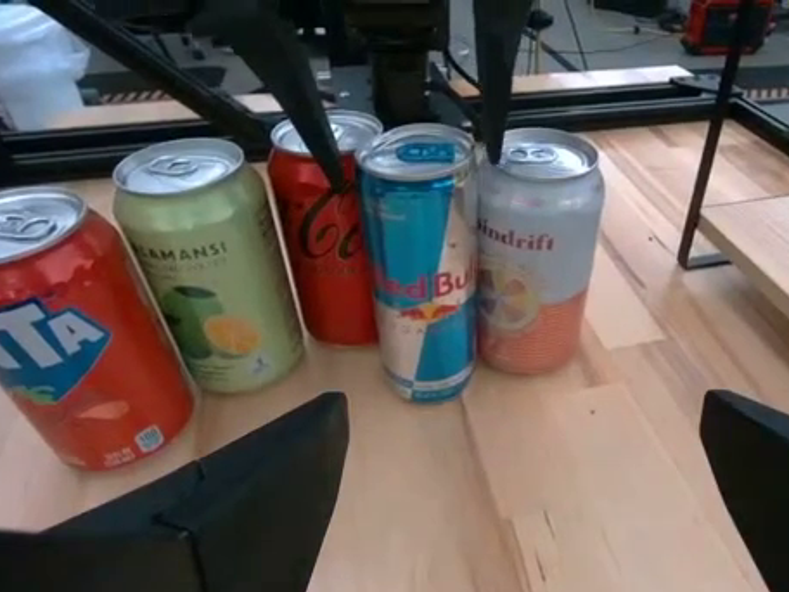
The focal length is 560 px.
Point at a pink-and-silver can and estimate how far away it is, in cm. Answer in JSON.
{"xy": [533, 251], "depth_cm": 26.5}
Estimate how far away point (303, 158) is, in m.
0.26
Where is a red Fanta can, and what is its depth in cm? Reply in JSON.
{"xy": [33, 329], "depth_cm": 20.7}
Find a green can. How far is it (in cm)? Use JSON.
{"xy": [213, 260], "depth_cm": 25.0}
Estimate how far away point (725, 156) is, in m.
0.55
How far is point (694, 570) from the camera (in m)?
0.24
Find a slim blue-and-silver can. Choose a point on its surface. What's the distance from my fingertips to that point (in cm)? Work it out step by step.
Where the fingertips would meet: at (533, 412), depth ≈ 10.9 cm
Slim blue-and-silver can: at (419, 260), depth ≈ 24.6 cm
Forward = object depth - fingertip depth = 24.6 - 10.9 = 13.7 cm
Right of the fingertips ≈ -3.6 cm
Down from the fingertips ≈ -4.3 cm
Straight-line distance = √(forward² + right² + down²) = √(13.7² + (-3.6)² + (-4.3)²) = 14.8 cm
